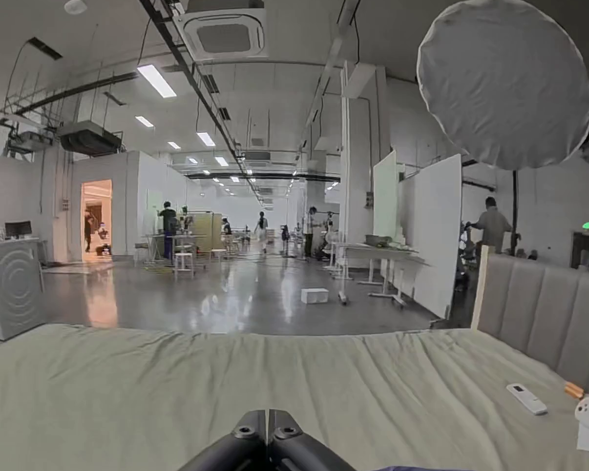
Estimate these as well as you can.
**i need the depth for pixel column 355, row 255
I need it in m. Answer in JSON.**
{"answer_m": 3.47}

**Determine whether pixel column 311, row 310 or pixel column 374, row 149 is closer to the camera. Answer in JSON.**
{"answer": "pixel column 311, row 310"}

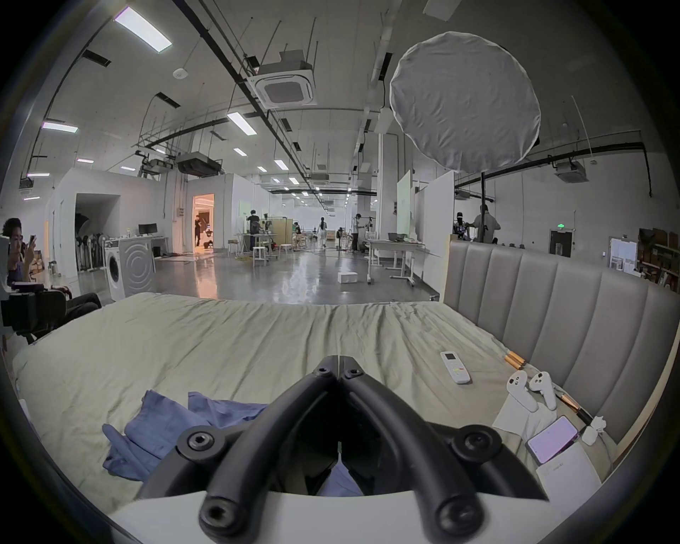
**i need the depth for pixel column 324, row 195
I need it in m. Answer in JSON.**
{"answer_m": 7.26}

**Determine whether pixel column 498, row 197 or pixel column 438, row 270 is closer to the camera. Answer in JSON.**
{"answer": "pixel column 438, row 270"}

